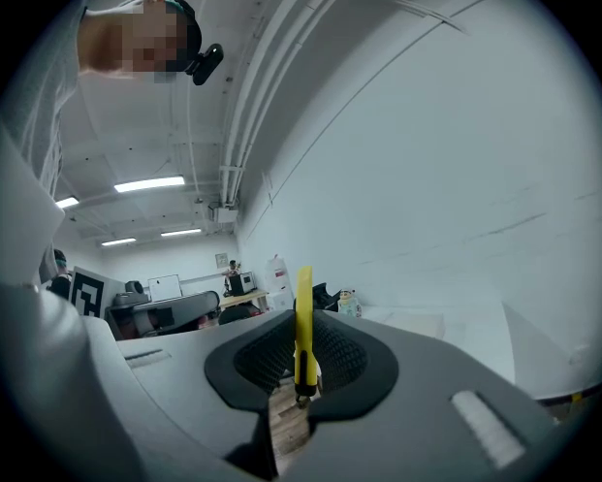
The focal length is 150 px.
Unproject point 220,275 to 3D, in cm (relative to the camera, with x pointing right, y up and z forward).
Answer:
(-321.4, -139.9, 535.3)

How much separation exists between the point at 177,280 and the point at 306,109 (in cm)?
651.4

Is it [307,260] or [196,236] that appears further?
[196,236]

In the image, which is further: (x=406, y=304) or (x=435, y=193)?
(x=406, y=304)

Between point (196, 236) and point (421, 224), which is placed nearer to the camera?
point (421, 224)

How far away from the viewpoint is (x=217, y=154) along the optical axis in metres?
2.523

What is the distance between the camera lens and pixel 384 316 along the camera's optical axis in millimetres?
705

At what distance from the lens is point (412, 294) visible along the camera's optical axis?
659 millimetres

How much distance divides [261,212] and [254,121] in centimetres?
152.0

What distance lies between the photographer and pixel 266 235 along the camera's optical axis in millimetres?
2551

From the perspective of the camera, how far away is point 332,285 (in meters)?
1.241

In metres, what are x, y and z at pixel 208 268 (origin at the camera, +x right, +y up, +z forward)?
(-3.648, -1.082, 5.212)

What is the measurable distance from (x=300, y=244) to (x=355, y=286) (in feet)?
2.557

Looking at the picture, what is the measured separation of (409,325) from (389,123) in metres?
0.998

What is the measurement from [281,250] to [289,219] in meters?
0.535

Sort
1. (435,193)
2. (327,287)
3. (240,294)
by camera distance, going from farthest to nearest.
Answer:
(240,294) > (327,287) > (435,193)

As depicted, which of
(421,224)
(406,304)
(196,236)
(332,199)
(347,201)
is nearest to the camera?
(421,224)

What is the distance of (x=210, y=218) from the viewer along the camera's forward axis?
4028 mm

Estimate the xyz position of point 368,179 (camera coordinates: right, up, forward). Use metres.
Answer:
(0.413, 0.373, 0.802)

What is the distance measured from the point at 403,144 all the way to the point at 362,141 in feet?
0.925

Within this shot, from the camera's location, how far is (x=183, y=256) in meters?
4.838

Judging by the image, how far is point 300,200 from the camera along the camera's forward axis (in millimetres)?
1479

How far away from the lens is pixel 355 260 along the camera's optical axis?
0.989 metres
